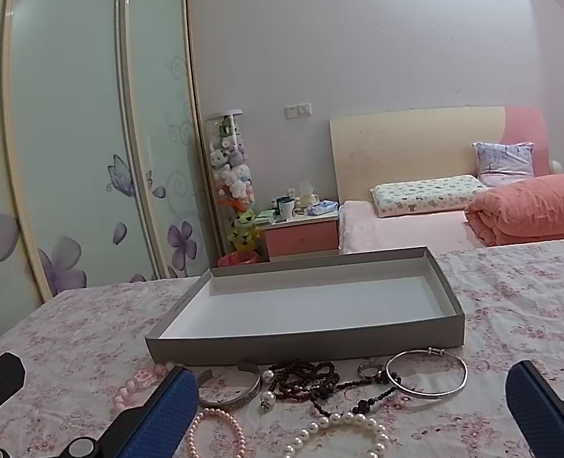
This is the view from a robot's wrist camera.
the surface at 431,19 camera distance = 81.2 in
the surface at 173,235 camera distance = 78.5 in
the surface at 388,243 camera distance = 61.0 in
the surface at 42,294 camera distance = 38.6 in
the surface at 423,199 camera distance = 73.8 in
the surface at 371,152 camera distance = 89.9 in
